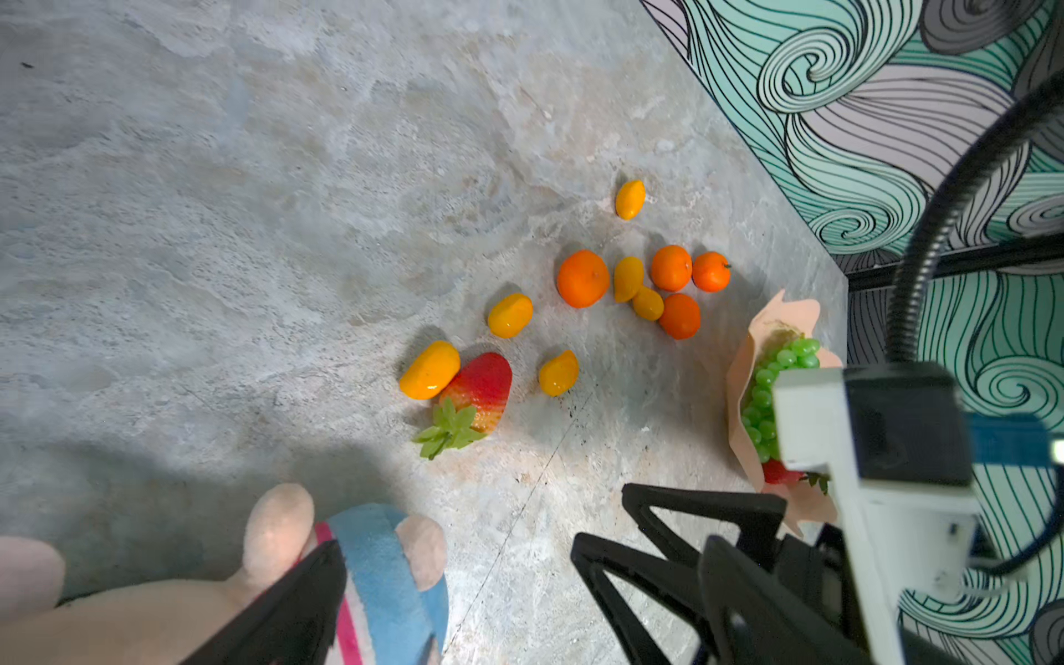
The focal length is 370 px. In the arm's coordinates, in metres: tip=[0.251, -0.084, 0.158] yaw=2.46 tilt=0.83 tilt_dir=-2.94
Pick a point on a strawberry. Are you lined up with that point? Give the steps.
Strawberry: pixel (467, 414)
Where the gripper would land, going straight down: (377, 463)
Error right in the picture ≈ 0.041 m
Error up in the picture ≈ 0.027 m
Picture right, in the arm's axes = (cos(yaw), sin(yaw)) = (cos(2.46), sin(2.46)) = (-0.777, 0.630)
Picture up, in the arm's axes = (-sin(yaw), cos(yaw)) = (-0.630, -0.777)
Move = error right × picture right + error up × picture up = 0.041 × (-0.777, 0.630) + 0.027 × (-0.630, -0.777) = (-0.049, 0.005) m
New position = tip + move = (0.251, -0.084) + (-0.049, 0.005) = (0.202, -0.079) m
Distance to move = √((-0.049)² + 0.005²) = 0.049 m
Lined up (within 0.02 m)? 0.049 ≥ 0.02, so no
